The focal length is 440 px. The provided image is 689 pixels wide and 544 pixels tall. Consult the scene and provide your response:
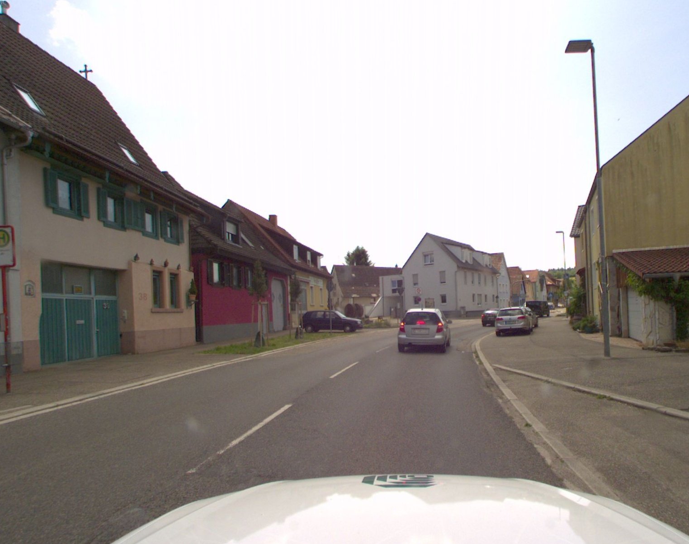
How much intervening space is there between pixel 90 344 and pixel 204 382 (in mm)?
7089

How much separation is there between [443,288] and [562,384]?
162 feet

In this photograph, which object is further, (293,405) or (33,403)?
(33,403)

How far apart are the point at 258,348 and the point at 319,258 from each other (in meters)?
27.0

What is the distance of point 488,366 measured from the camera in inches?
434

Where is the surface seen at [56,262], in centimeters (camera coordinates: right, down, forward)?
(-808, -19, 1357)

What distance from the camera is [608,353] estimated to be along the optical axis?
413 inches

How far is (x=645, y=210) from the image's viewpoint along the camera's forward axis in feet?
53.6

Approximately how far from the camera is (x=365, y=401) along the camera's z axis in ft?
23.5

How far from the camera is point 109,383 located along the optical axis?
9874mm

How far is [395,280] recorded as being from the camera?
69983mm

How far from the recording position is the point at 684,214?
1572 centimetres

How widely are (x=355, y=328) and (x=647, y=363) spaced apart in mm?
19349

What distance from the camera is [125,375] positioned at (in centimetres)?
1073

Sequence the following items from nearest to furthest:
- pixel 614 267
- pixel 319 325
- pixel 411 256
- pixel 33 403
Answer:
pixel 33 403, pixel 614 267, pixel 319 325, pixel 411 256

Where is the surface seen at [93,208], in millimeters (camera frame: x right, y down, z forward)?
(-7785, -1893, 15033)

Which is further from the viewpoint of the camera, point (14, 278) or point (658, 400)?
point (14, 278)

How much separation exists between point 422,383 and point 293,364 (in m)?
4.94

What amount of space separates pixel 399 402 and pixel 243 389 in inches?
130

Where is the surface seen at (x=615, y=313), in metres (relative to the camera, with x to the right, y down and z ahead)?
(11.02, 1.66, 16.55)

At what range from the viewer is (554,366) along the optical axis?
9663 mm

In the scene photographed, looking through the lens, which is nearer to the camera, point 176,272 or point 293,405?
point 293,405

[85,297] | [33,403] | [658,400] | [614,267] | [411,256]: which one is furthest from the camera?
[411,256]
